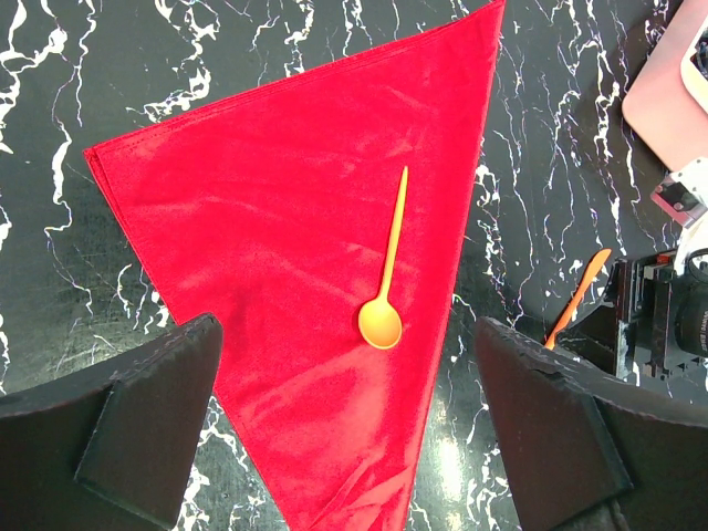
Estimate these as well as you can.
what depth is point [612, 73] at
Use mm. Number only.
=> 548
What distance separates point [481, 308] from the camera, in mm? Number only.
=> 428
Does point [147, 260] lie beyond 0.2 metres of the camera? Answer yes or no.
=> yes
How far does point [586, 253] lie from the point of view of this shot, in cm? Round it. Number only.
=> 49
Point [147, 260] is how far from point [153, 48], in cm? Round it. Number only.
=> 18
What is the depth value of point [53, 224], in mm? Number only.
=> 312
